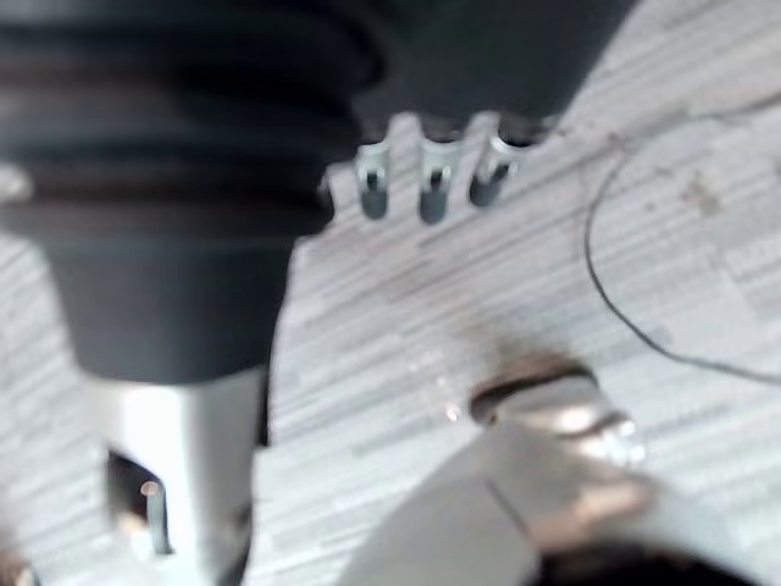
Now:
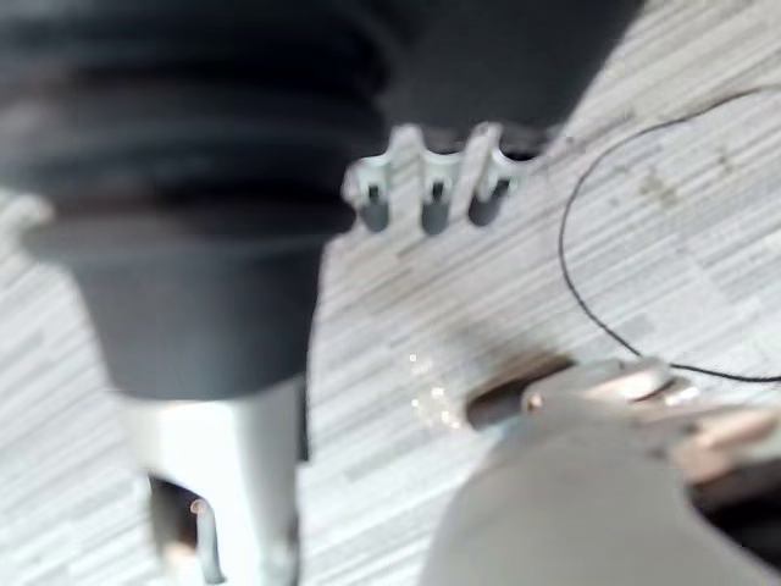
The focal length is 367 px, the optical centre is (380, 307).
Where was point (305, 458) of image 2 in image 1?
on the gripper
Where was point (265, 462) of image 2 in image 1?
on the gripper
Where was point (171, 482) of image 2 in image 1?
on the gripper
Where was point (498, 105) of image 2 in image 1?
on the gripper
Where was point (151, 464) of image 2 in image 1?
on the gripper
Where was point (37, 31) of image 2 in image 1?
on the gripper
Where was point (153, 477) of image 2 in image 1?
on the gripper
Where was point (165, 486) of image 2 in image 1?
on the gripper
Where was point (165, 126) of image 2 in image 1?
on the gripper
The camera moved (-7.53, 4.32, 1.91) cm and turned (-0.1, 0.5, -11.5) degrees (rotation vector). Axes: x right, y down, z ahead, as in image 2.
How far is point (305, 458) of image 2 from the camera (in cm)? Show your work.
Same point in image 1: it moves with the camera, so can't triangulate
Estimated depth ≈ 8.3 cm
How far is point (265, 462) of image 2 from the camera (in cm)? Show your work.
Same point in image 1: it moves with the camera, so can't triangulate
Estimated depth ≈ 7.3 cm
